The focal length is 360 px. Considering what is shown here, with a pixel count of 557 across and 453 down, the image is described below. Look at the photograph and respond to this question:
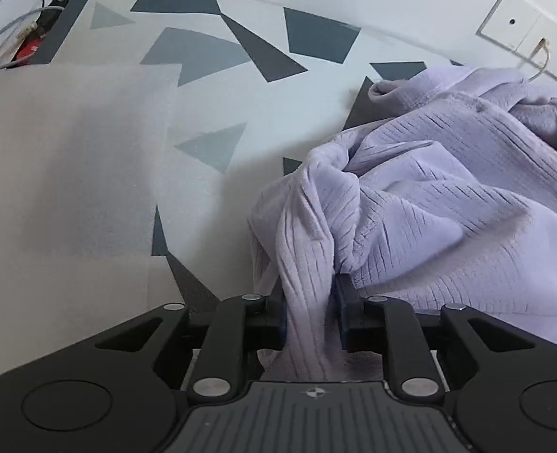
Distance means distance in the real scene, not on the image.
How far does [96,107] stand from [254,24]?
212 mm

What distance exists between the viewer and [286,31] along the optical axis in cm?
37.2

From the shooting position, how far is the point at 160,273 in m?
0.207

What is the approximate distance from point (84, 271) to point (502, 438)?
0.217 meters

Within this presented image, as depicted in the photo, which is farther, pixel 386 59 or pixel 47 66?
pixel 386 59

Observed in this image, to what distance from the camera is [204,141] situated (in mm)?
264

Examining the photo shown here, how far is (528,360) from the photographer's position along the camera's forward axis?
0.060 metres

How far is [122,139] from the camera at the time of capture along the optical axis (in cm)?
24.7

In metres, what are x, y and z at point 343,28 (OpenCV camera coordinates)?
(0.082, -0.262, 0.415)

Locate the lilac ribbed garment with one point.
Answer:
[466, 208]

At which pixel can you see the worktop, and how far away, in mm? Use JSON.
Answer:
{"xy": [236, 40], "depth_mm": 340}

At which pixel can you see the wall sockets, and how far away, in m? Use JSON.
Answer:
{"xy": [538, 35], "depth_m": 0.409}

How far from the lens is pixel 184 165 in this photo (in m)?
0.249

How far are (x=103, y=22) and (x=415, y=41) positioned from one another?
43.1cm

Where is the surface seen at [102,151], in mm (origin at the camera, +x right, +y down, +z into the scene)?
(-132, -53, 238)

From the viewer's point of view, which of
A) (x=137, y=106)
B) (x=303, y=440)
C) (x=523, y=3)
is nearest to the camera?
(x=303, y=440)

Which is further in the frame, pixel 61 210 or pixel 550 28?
pixel 550 28

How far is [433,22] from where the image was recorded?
0.423 metres

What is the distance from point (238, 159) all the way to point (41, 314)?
0.177 m

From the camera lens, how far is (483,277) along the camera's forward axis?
138 mm
